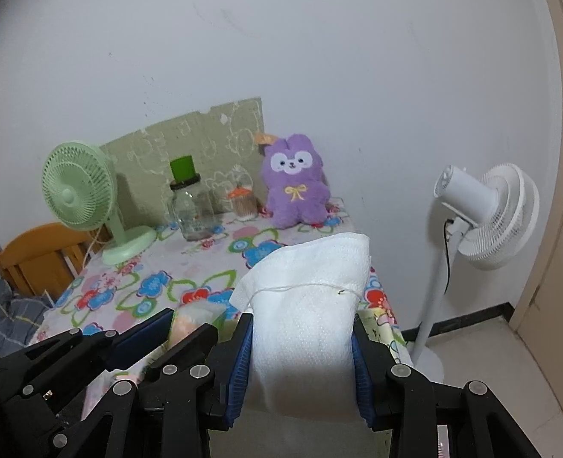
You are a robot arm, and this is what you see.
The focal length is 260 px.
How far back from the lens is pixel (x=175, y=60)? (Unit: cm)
52.1
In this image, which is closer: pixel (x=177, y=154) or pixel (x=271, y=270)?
pixel (x=271, y=270)
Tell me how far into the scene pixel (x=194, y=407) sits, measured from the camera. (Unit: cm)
5.8
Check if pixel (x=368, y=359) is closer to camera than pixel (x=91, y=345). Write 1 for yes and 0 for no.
1
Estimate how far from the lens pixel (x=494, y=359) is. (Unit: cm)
76.5
